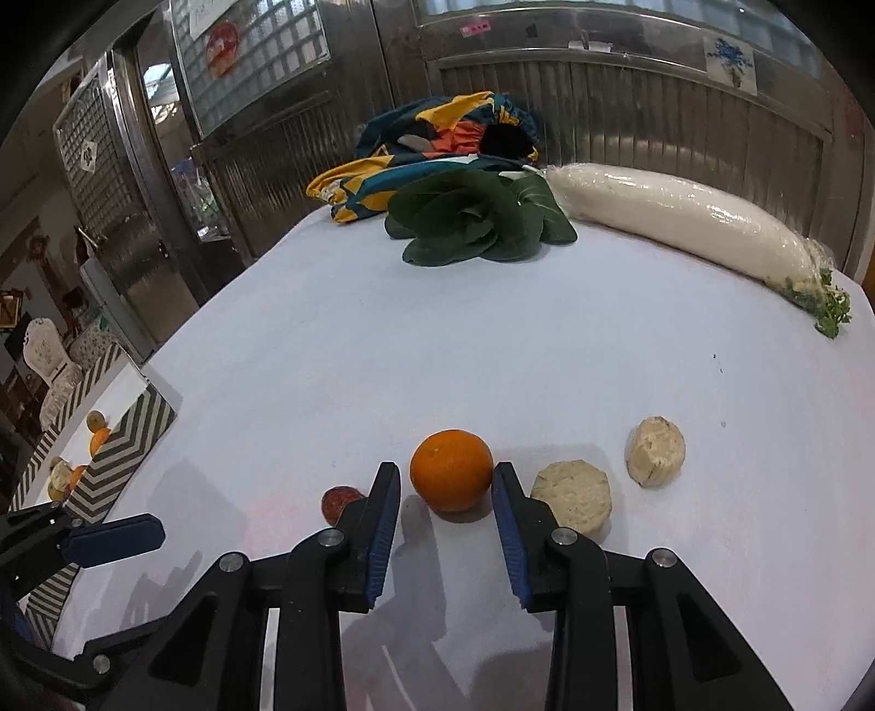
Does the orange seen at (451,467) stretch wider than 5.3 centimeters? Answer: no
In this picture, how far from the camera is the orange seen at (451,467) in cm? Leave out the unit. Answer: 11.4
